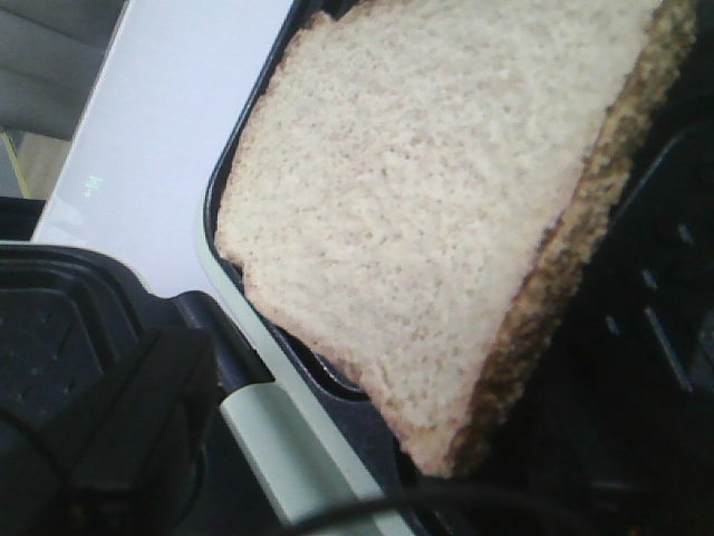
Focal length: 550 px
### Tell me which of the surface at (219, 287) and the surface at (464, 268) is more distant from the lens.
The surface at (219, 287).

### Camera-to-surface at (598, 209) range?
11.1 cm.

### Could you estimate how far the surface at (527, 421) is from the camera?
9.6 cm.

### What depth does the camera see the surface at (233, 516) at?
13.6 cm.

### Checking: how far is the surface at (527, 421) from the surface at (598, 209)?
4.5 cm.

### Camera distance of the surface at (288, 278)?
16.1 cm.

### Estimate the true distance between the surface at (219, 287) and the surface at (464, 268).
11.3 cm.

